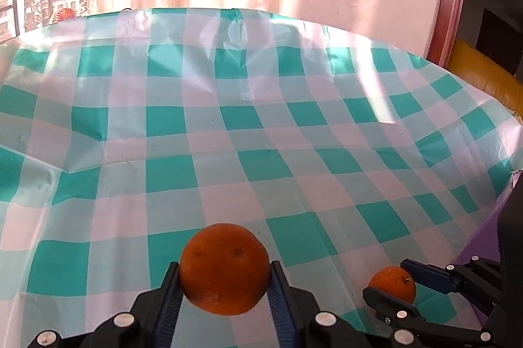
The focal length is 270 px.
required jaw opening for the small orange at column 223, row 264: 3.7 cm
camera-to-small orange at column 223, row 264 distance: 10.2 cm
